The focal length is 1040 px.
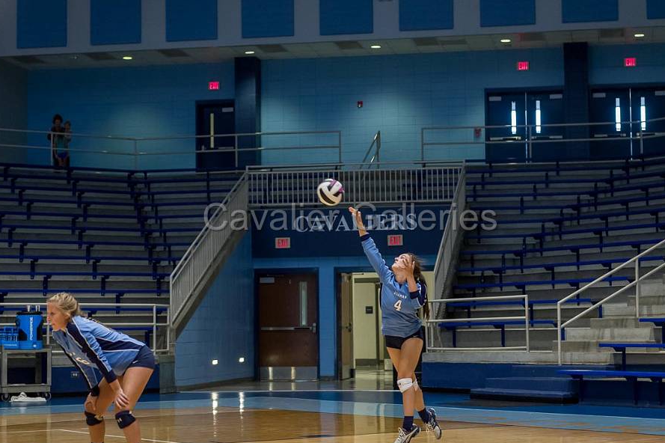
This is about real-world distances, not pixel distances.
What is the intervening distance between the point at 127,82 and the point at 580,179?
13.0 m

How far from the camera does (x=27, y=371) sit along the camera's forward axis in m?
18.8

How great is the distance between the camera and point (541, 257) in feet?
70.1

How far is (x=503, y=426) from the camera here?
39.2 feet

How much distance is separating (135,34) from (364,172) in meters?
8.01

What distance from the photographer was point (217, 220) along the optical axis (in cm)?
2234

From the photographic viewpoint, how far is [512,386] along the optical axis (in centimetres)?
1624

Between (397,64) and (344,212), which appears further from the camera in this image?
(397,64)

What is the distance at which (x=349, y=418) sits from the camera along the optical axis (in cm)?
1344

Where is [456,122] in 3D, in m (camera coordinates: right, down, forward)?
(3.31, -2.64, 27.59)

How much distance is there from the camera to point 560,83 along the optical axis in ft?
89.5

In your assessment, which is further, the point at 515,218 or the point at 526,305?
the point at 515,218

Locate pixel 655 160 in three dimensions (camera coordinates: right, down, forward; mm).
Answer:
(7488, -1413, 23930)

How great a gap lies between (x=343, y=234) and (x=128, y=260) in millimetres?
4848

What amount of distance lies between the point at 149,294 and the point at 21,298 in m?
2.62

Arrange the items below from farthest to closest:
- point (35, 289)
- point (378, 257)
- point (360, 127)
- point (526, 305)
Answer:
point (360, 127) > point (35, 289) > point (526, 305) > point (378, 257)

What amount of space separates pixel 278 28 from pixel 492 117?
20.2 feet

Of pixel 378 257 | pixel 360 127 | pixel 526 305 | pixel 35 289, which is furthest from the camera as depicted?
pixel 360 127

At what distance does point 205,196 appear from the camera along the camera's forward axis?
82.7 ft

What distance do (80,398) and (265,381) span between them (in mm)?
6055

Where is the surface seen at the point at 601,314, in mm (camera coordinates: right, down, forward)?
(4655, 1614, 17925)

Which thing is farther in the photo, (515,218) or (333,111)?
(333,111)

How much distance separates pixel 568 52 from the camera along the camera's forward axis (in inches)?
1063
